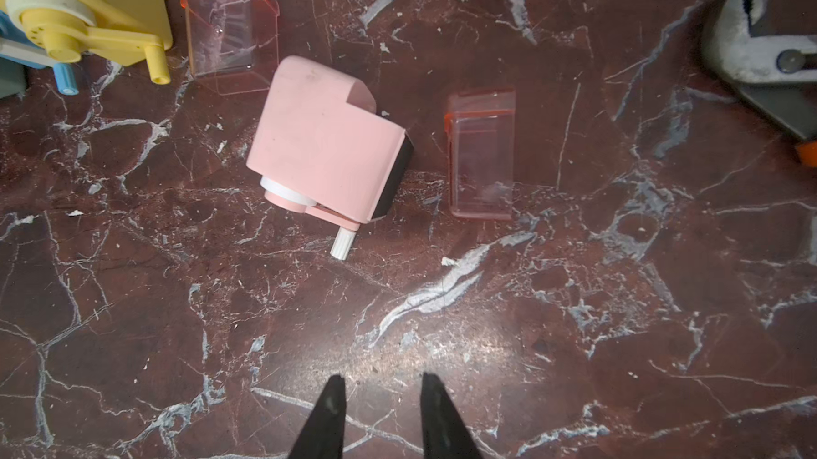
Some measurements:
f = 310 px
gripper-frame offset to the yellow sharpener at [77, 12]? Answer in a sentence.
Shift 17.0 centimetres left, 10.6 centimetres up and 13.5 centimetres forward.

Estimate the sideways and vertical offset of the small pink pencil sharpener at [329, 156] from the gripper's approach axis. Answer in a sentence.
Move 2.8 centimetres left and 4.3 centimetres up.

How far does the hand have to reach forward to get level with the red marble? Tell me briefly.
7.7 centimetres ahead.

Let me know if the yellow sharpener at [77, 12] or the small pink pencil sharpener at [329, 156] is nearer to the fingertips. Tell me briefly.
The small pink pencil sharpener.

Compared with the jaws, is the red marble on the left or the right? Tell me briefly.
Right for the red marble.

